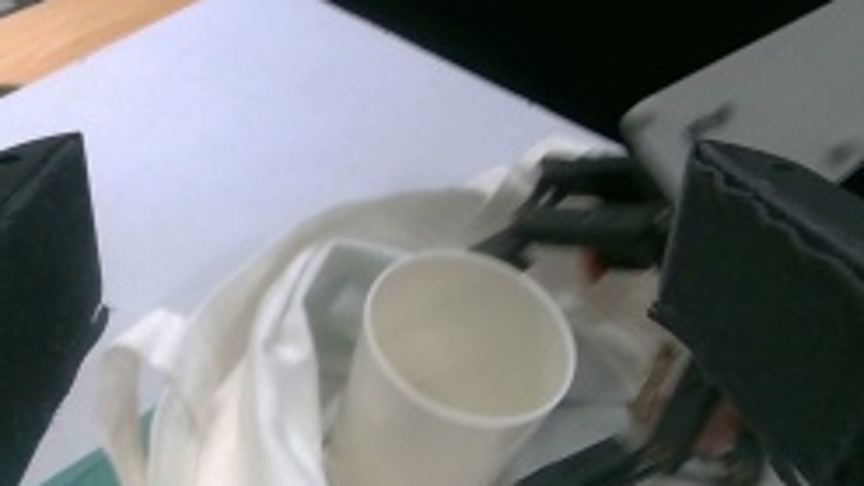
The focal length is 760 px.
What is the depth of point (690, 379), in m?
0.244
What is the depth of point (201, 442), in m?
0.258
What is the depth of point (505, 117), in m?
0.534
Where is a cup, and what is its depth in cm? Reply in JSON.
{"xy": [463, 351], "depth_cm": 30.0}
